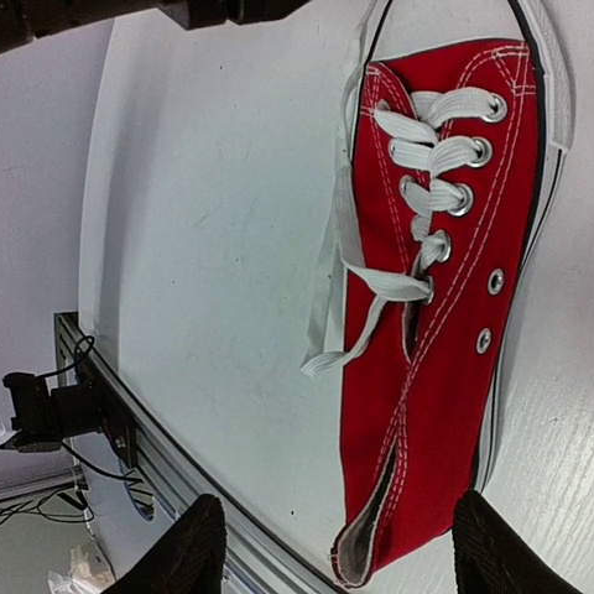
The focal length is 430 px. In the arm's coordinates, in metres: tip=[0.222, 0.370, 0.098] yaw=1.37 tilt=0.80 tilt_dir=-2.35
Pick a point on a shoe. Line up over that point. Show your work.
Shoe: at (448, 285)
Where the gripper would land: (461, 434)
Gap right in the image ≈ 0.001 m
Gap up in the image ≈ 0.052 m
Image right, in the arm's axes = (cos(yaw), sin(yaw)) = (cos(1.37), sin(1.37)) = (0.199, 0.980)
Image up, in the arm's axes = (-sin(yaw), cos(yaw)) = (-0.980, 0.199)
Move = gap right · image right + gap up · image up = 0.001 · (0.199, 0.980) + 0.052 · (-0.980, 0.199) = (-0.051, 0.011) m
Goal = tip + move = (0.222, 0.370) + (-0.051, 0.011) = (0.171, 0.381) m
Length of the move = √((-0.051)² + 0.011²) = 0.052 m
Lined up before moving (within 0.02 m)? 0.052 ≥ 0.02, so no
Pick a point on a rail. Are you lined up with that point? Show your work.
Rail: at (142, 434)
Where the gripper would land: (461, 434)
Gap right in the image ≈ -0.357 m
Gap up in the image ≈ -0.110 m
Image right, in the arm's axes = (cos(yaw), sin(yaw)) = (cos(1.37), sin(1.37)) = (0.199, 0.980)
Image up, in the arm's axes = (-sin(yaw), cos(yaw)) = (-0.980, 0.199)
Move = gap right · image right + gap up · image up = -0.357 · (0.199, 0.980) + (-0.110) · (-0.980, 0.199) = (0.037, -0.372) m
Goal = tip + move = (0.222, 0.370) + (0.037, -0.372) = (0.259, -0.002) m
Length of the move = √(0.037² + (-0.372)²) = 0.374 m
Lined up (within 0.02 m)? 0.374 ≥ 0.02, so no
